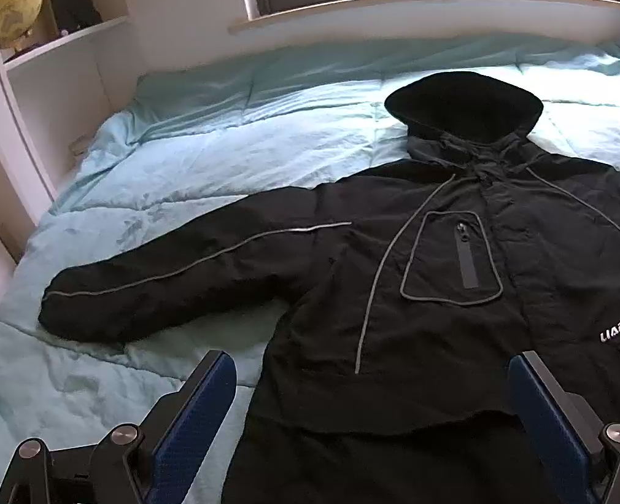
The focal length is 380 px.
**Question:** which of the spot at pixel (219, 53) and the spot at pixel (100, 474) does the camera see from farther away
Return JSON.
**Answer:** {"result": "spot at pixel (219, 53)"}

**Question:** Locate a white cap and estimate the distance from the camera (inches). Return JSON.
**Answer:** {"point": null, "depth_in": null}

**Question:** Which is nearer to us in this shot, the spot at pixel (511, 307) or the spot at pixel (507, 27)? Return JSON.
**Answer:** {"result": "spot at pixel (511, 307)"}

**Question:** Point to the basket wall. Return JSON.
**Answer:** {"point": null}

